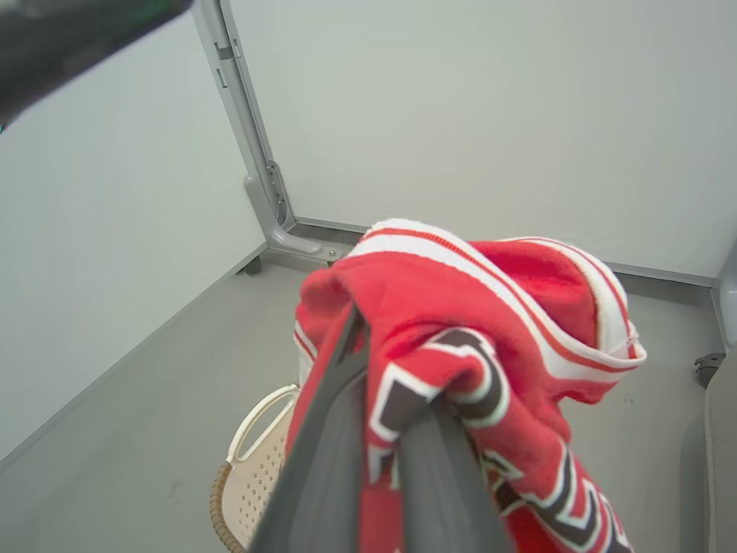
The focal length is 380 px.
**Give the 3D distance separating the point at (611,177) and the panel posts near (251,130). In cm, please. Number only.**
74.7

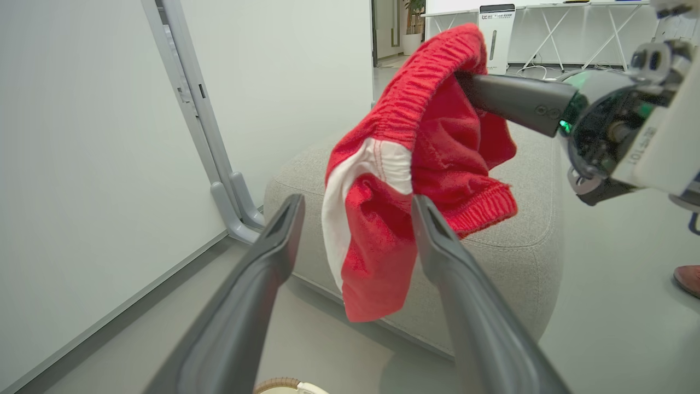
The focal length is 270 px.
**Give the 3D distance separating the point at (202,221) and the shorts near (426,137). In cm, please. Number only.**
78.0

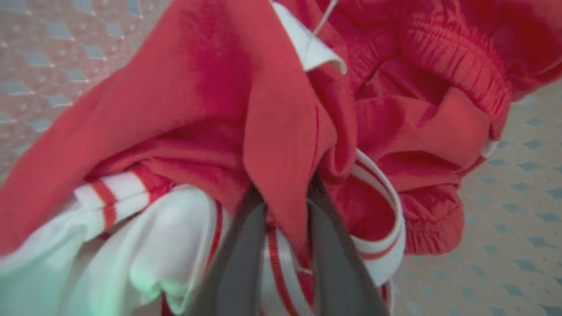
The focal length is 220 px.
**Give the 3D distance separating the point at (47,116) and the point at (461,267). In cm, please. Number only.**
27.7

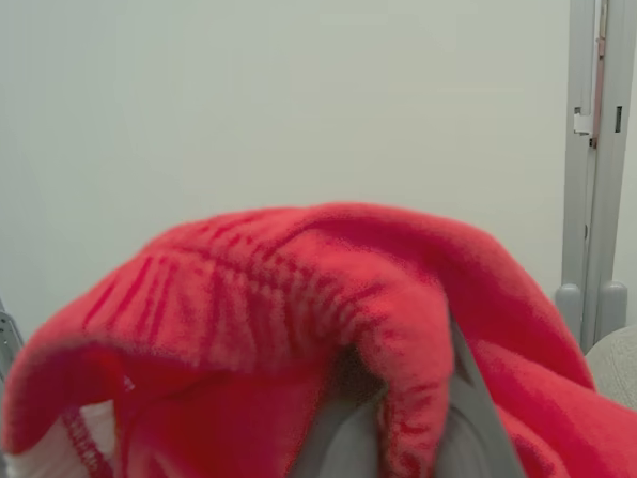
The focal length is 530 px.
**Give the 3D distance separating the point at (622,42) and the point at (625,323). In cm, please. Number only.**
40.6

